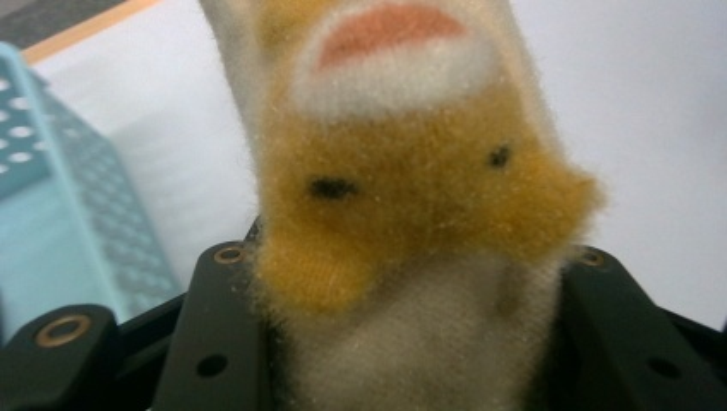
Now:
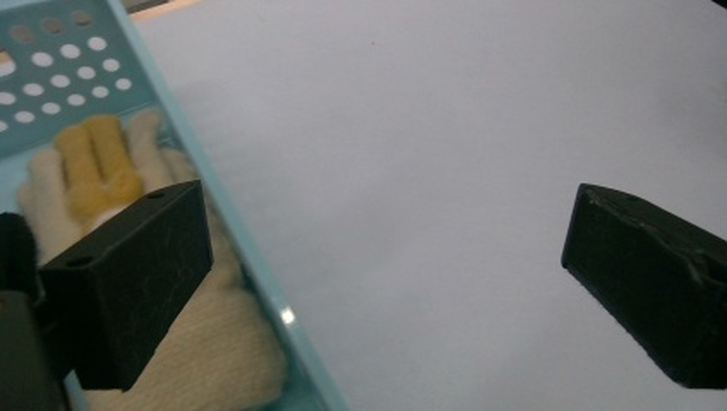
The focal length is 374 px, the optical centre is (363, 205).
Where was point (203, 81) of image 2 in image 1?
[161, 113]
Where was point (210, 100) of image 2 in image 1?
[168, 138]
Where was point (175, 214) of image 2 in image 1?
on the gripper
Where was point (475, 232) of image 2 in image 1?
hidden
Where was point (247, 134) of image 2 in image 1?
[209, 179]
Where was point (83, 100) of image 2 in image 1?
[29, 158]
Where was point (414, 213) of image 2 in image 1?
hidden
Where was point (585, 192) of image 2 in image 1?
on the gripper
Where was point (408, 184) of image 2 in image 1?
hidden
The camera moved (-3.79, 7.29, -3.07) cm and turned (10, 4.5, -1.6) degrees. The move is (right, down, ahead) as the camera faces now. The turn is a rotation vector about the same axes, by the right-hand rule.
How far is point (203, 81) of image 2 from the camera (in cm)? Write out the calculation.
Match in image 1: (161, 113)
Lens distortion: small
With the camera's turn undone = (161, 113) rotated by (-10, -4.5, 1.6) degrees = (130, 171)
Parallax in y = 171 - 81 = 90 px
Pixels from centre = 171 - 205 = -34 px
Depth = (focal length * move down - pixels from centre * move ahead) / parallax = (374 * 7.29 - (-34) * (-3.07)) / 90 = (2726.46 - 104.38) / 90 = 2622.08 / 90 = 29.1 cm
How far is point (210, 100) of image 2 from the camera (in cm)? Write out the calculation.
Match in image 1: (168, 138)
Lens distortion: small
With the camera's turn undone = (168, 138) rotated by (-10, -4.5, 1.6) degrees = (134, 197)
Parallax in y = 197 - 100 = 97 px
Pixels from centre = 197 - 205 = -8 px
Depth = (focal length * move down - pixels from centre * move ahead) / parallax = (374 * 7.29 - (-8) * (-3.07)) / 97 = (2726.46 - 24.56) / 97 = 2701.9 / 97 = 27.9 cm
